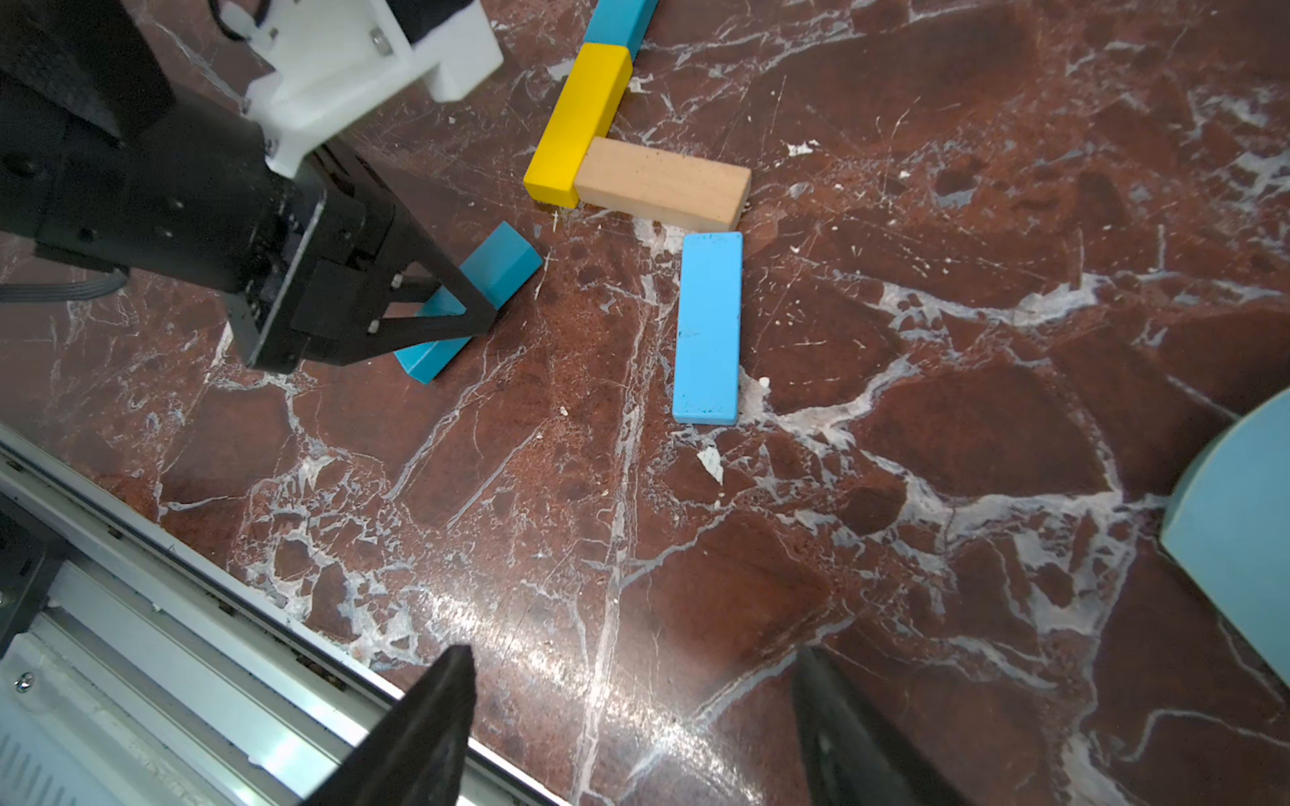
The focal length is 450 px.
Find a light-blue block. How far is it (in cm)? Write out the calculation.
Position in the image: (705, 395)
Endpoints: (704, 424), (711, 233)
Size in pixels = √((711 - 704)² + (424 - 233)²) = 191 px
True size ≈ 8.9 cm
Depth = focal length × true size / size in pixels = 450 × 8.9 / 191 = 21.0 cm
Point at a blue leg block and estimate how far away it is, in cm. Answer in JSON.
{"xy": [629, 26], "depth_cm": 26.4}
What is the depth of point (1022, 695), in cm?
16.7
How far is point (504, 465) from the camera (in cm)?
23.3
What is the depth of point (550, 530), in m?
0.220
